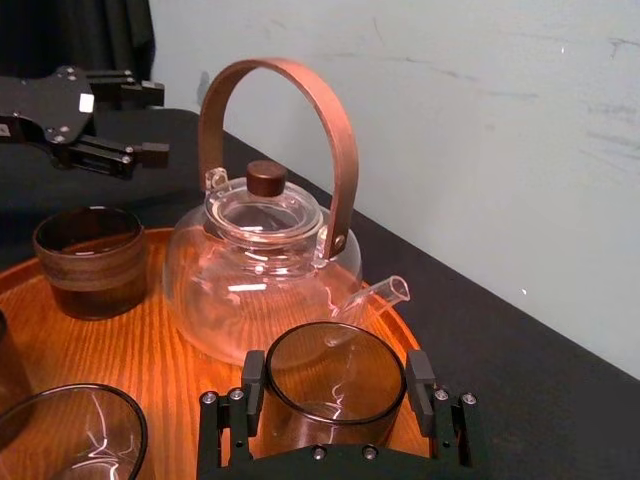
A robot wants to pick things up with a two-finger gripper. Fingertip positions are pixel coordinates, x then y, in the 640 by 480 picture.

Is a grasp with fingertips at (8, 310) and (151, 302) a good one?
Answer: No

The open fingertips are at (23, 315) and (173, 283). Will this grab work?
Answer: No

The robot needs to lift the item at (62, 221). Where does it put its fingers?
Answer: [[23, 274], [160, 250]]

